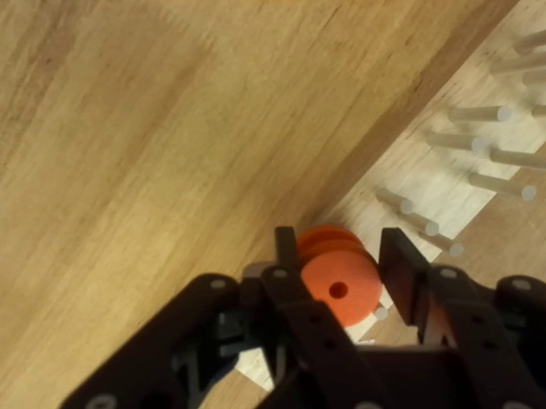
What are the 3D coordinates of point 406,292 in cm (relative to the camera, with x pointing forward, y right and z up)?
(14.0, 4.4, -2.9)

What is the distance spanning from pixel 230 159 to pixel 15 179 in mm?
96

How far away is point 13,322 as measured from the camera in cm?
19.5

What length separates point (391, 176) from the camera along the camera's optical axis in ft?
0.632

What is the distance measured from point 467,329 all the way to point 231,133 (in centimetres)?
12.9

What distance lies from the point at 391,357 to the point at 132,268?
138 mm

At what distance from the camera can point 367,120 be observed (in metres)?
0.195

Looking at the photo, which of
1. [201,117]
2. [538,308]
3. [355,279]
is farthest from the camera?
[201,117]

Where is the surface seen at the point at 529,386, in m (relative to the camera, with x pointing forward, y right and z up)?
(0.075, 0.046, -0.032)

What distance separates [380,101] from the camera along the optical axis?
0.194 metres

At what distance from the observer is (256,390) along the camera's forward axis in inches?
8.51

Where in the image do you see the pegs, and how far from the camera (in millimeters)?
[525, 160], 178 millimeters

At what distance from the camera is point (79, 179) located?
186mm

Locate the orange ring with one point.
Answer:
(344, 268)

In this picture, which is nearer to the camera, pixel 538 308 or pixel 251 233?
pixel 538 308

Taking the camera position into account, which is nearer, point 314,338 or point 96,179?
point 314,338

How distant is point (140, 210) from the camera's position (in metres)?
0.191

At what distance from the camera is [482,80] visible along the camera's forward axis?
189 millimetres

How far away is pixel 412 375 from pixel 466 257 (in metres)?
0.142
